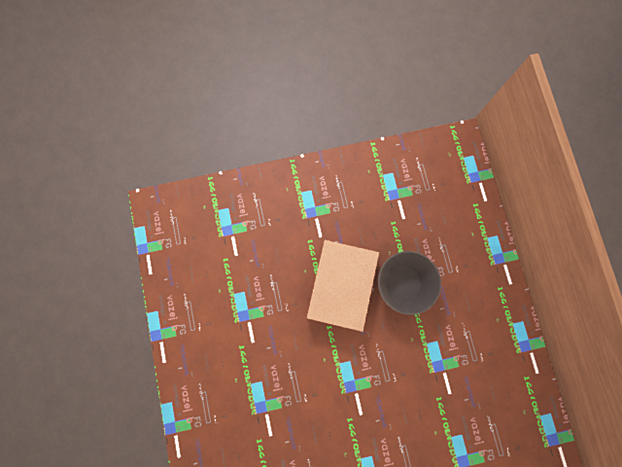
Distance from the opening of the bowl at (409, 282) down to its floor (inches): 3
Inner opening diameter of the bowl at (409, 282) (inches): 6
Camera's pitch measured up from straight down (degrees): 10
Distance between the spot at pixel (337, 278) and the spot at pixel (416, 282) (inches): 9
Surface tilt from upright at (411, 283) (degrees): 90
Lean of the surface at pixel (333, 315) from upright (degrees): 90
